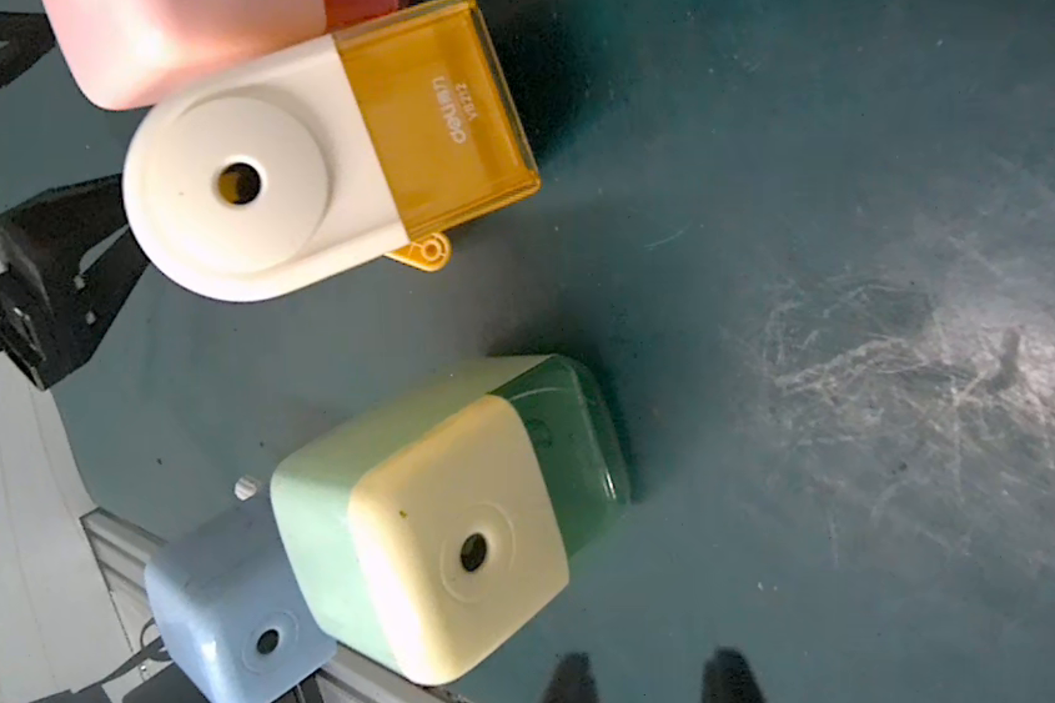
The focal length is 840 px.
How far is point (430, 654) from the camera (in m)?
0.202
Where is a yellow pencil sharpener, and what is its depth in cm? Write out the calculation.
Location: (312, 162)
Edge pixels: (134, 233), (512, 108)
Size in the image = sqrt((512 - 134)^2 + (233 - 108)^2) = 398 px
True size ≈ 8.4 cm
Distance = focal length * true size / size in the image = 840 * 8.4 / 398 = 17.7 cm
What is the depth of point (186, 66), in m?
0.210
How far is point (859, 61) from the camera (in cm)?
17.4
